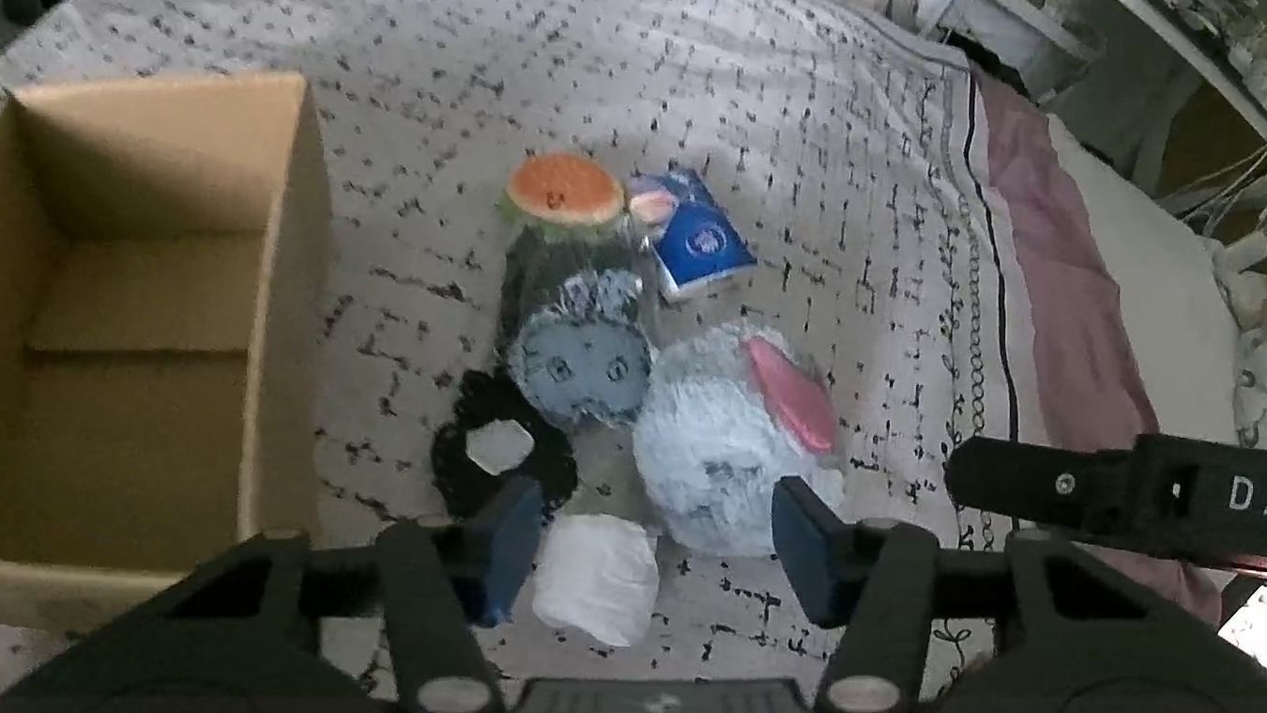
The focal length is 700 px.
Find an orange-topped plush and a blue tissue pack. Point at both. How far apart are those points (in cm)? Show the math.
Orange-topped plush: pixel (560, 192), depth ≈ 33.9 cm
Blue tissue pack: pixel (701, 248), depth ≈ 35.4 cm
Offset across the image ≈ 7.5 cm
Depth offset = 35.4 - 33.9 = 1.5 cm
Total distance = √(offset across the image² + depth offset²) = √(7.5² + 1.5²) = 7.6 cm
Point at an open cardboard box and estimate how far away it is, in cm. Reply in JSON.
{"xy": [105, 298], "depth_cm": 24.9}
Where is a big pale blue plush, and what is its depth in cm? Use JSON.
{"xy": [724, 438], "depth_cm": 24.5}
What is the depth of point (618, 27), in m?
0.512
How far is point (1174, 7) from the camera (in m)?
0.830
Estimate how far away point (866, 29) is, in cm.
66.7
